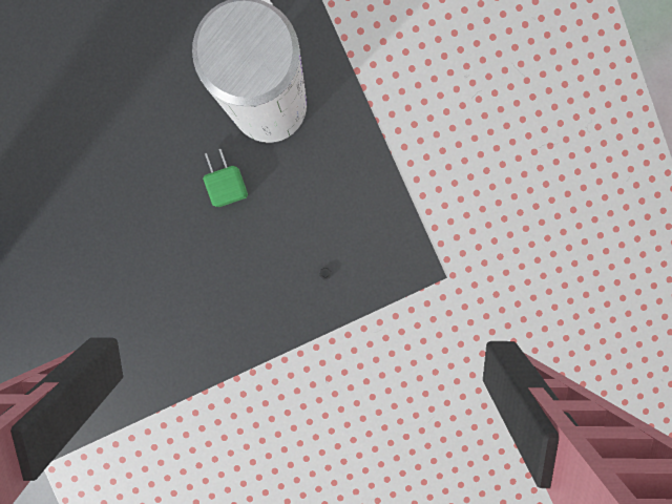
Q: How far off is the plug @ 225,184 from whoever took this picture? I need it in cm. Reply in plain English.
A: The camera is separated from the plug @ 225,184 by 38 centimetres.
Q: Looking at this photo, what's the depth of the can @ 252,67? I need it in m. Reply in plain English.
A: The camera sees the can @ 252,67 at a depth of 0.27 metres.
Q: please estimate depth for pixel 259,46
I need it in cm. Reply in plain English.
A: The camera sees pixel 259,46 at a depth of 27 centimetres.
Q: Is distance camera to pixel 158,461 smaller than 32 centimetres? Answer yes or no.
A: no
